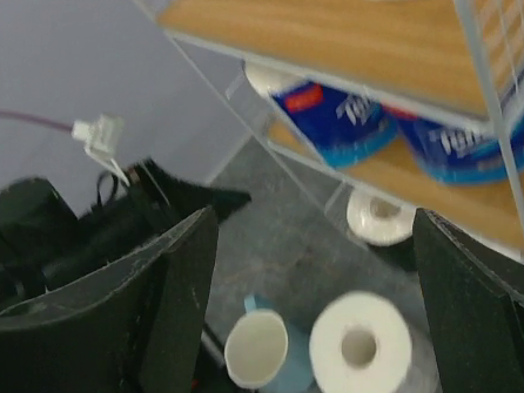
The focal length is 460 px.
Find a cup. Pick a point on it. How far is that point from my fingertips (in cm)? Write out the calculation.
Where the fingertips would meet: at (314, 218), depth ≈ 14.9 cm
Cup: at (267, 352), depth ≈ 55.4 cm
Forward = object depth - fingertip depth = 55.4 - 14.9 = 40.5 cm
Right of the fingertips ≈ -6.3 cm
Down from the fingertips ≈ 21.9 cm
Total distance = sqrt(forward^2 + right^2 + down^2) = sqrt(40.5^2 + (-6.3)^2 + 21.9^2) = 46.5 cm
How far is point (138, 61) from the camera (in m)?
0.766
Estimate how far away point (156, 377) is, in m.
0.094
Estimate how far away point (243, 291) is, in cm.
70.4
